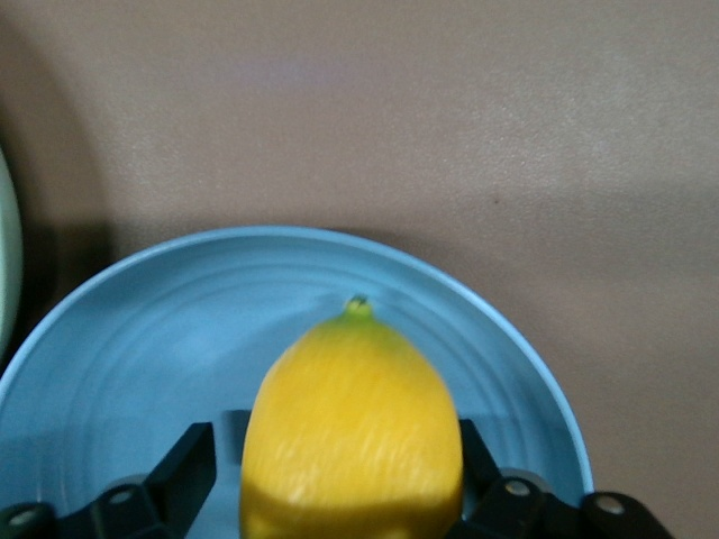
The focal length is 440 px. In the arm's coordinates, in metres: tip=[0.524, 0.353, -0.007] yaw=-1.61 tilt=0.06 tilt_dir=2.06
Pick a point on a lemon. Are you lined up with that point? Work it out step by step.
Lemon: pixel (352, 432)
Going straight down, the gripper lands at: (333, 429)
Offset right in the picture ≈ 0.012 m
Offset up in the picture ≈ 0.034 m
Picture right, in the arm's axes = (cos(yaw), sin(yaw)) = (cos(-1.61), sin(-1.61)) = (-0.039, -0.999)
Picture up, in the arm's axes = (-sin(yaw), cos(yaw)) = (0.999, -0.039)
Move = offset right · picture right + offset up · picture up = 0.012 · (-0.039, -0.999) + 0.034 · (0.999, -0.039) = (0.033, -0.013) m
New position = tip + move = (0.524, 0.353) + (0.033, -0.013) = (0.557, 0.340) m
Length of the move = √(0.033² + (-0.013)²) = 0.035 m
Lined up (within 0.02 m)? 0.035 ≥ 0.02, so no
